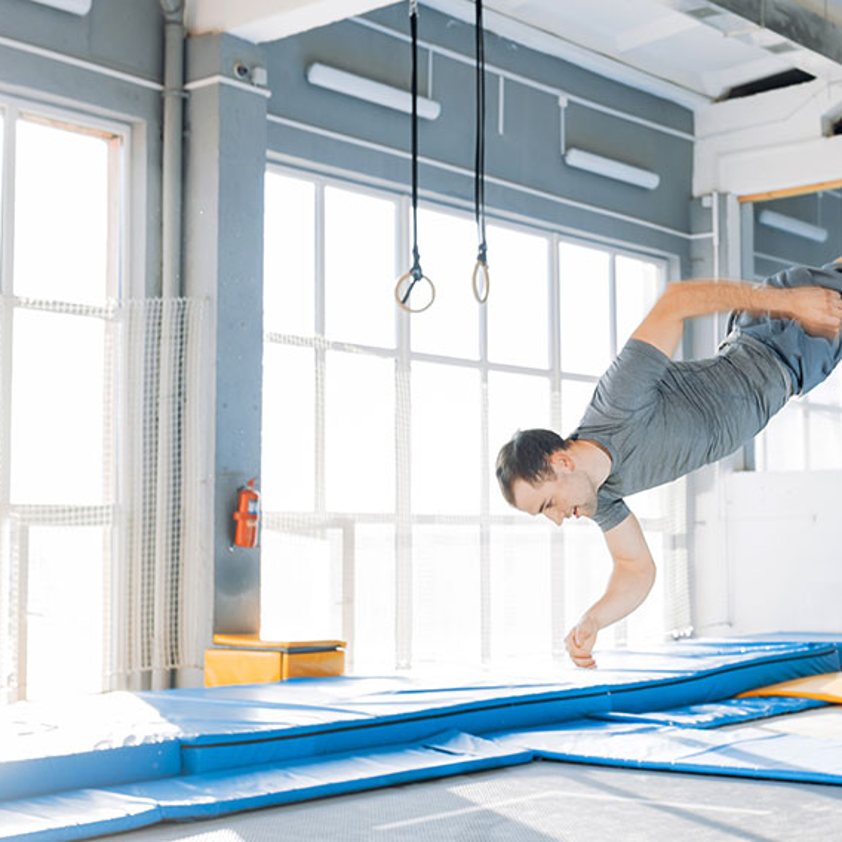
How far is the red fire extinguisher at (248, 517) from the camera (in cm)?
691.0
